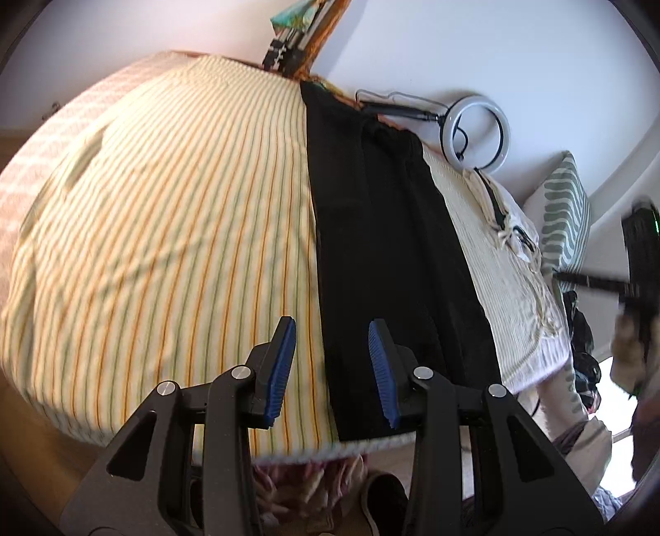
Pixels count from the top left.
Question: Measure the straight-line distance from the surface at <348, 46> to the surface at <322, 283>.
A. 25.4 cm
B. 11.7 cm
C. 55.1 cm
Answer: C

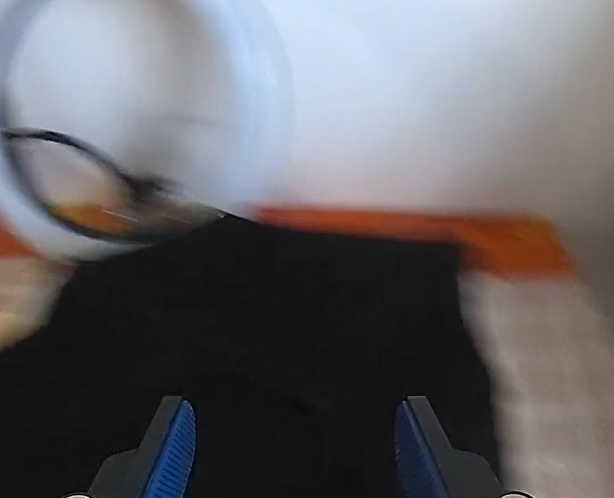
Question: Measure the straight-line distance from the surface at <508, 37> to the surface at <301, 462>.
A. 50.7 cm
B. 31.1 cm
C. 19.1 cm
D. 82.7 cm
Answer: B

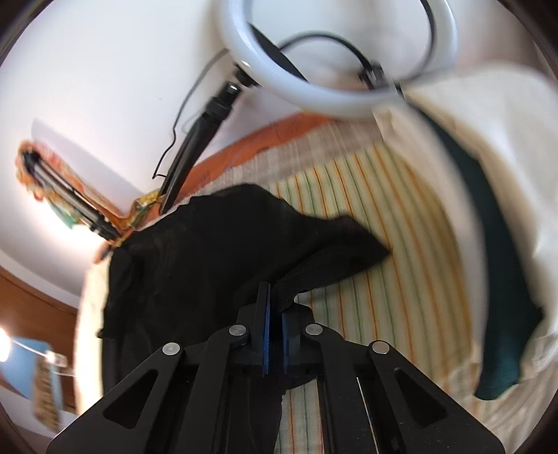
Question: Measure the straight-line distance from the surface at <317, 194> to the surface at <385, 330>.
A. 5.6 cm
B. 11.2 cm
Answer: B

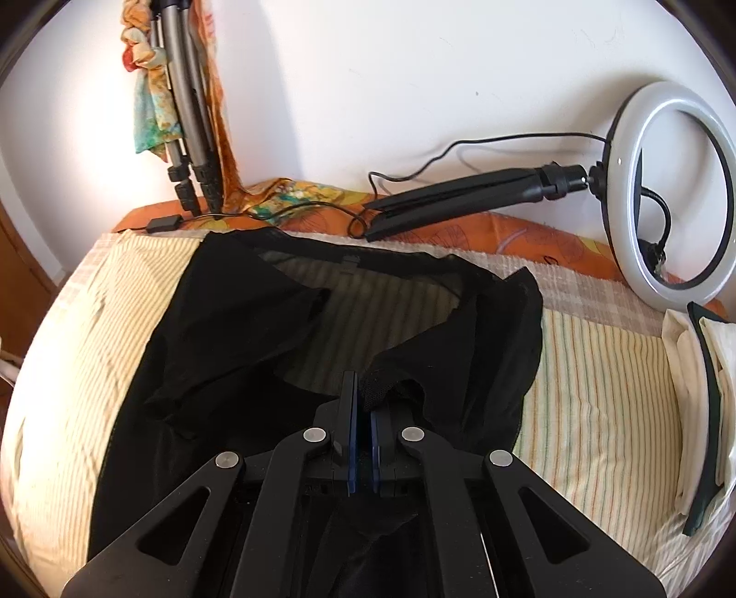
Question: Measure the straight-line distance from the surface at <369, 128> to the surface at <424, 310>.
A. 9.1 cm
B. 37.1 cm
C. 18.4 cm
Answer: C

